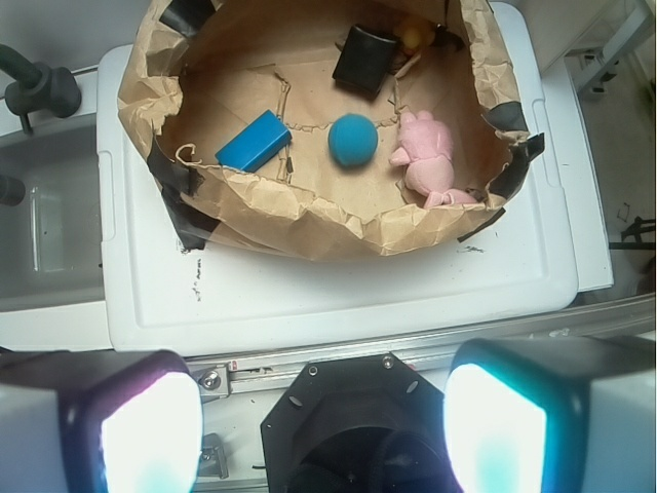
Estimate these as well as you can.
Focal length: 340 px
What is the depth value of the white lid @ (x=340, y=288)? Answer: 0.316 metres
Depth of the surface at (x=152, y=241) from the viewer? Answer: 0.321 metres
Along the viewing direction, how far away is the surface at (x=206, y=344)? Answer: 0.313 metres
Can you tell how far the surface at (x=245, y=47) is from the camera? Answer: 0.313 metres
From the camera's point of view, is the surface at (x=305, y=118) more than 0.7 metres away? True or false? Answer: False
